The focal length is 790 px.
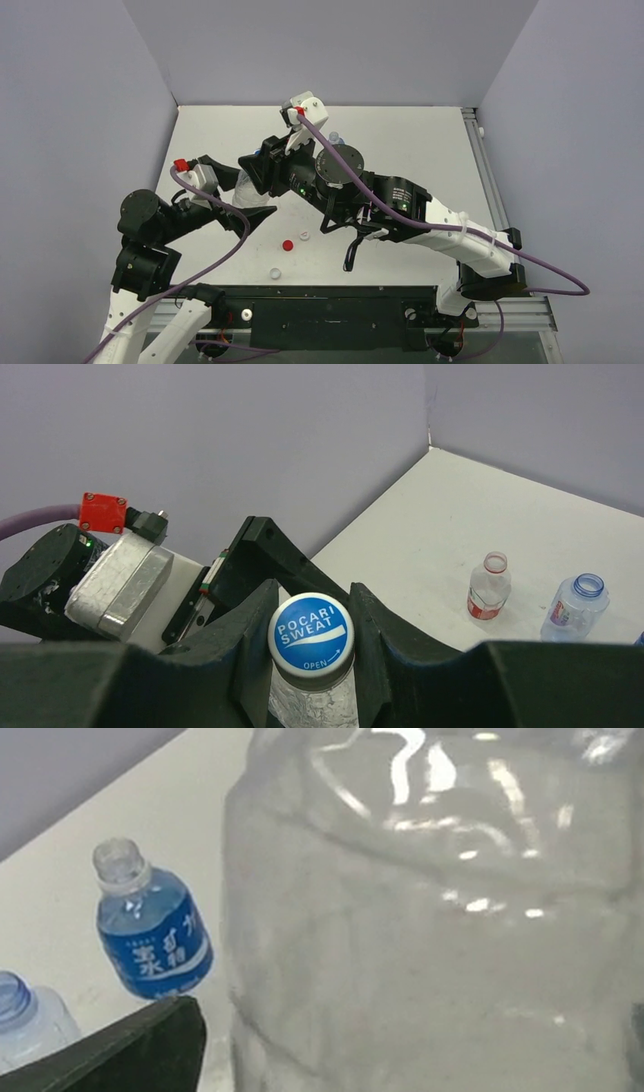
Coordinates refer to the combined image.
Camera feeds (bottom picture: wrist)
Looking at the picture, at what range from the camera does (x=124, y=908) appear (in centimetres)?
50.5

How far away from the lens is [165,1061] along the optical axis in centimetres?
13.5

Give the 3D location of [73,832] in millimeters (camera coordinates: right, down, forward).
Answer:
(-252, -80, 856)

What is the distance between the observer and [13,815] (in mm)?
843

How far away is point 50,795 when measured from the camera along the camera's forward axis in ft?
2.851

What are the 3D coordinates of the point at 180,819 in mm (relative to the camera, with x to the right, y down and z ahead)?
(-144, -94, 854)

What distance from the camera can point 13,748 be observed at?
2.668 ft

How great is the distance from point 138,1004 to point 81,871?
0.193 meters

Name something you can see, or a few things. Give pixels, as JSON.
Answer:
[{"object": "clear bottle", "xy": [489, 846]}]

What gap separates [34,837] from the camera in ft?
2.805

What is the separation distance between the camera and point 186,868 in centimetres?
79.6

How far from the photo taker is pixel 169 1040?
13.7 cm
